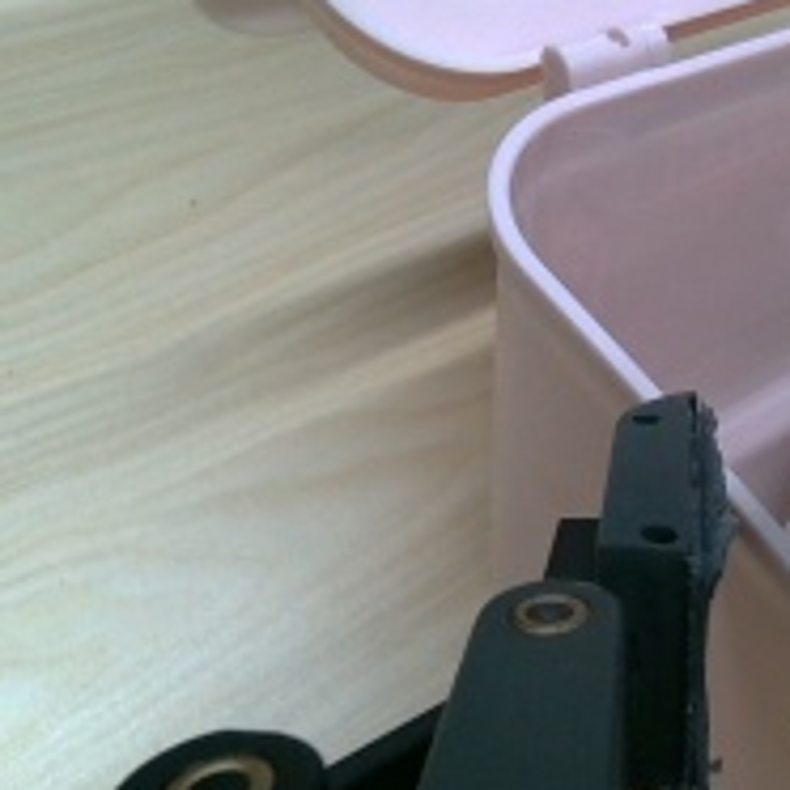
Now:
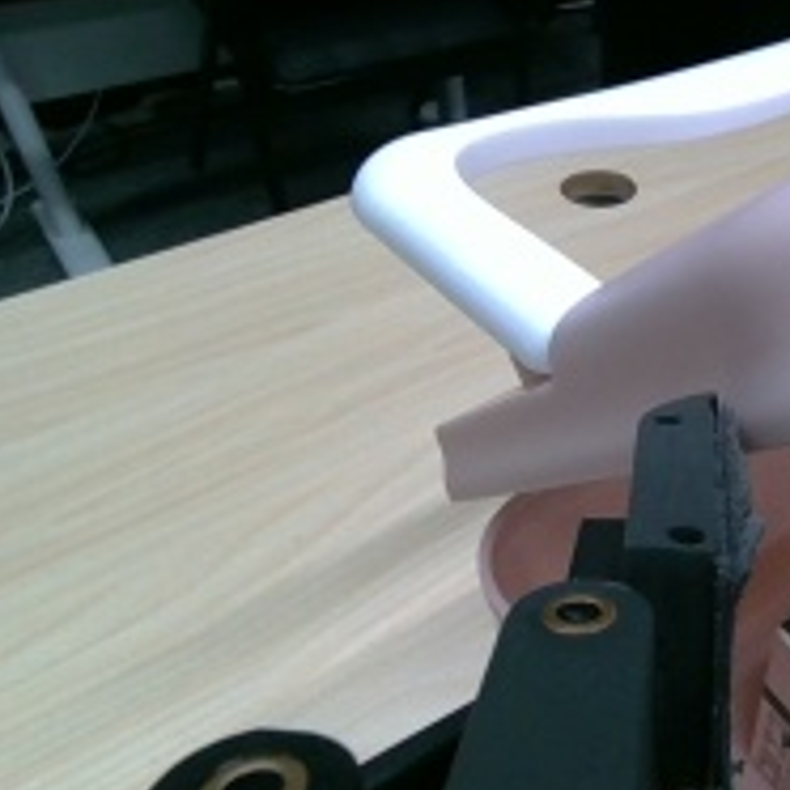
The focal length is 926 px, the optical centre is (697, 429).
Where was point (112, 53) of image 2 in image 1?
out of view
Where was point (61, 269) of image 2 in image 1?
out of view
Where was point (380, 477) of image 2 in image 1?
[308, 141]
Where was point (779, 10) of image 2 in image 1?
out of view
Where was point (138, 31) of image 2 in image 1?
out of view
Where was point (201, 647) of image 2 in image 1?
[49, 325]
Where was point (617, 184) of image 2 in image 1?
out of view
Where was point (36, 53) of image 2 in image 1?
out of view
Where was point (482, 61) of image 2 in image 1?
out of view
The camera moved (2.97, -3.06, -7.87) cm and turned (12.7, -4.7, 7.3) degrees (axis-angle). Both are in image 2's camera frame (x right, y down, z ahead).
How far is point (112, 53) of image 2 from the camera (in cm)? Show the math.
Same point in image 1: out of view, so can't triangulate
Depth by eye ≈ 147.9 cm
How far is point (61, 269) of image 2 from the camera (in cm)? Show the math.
Same point in image 1: out of view, so can't triangulate
Depth by eye ≈ 154.8 cm
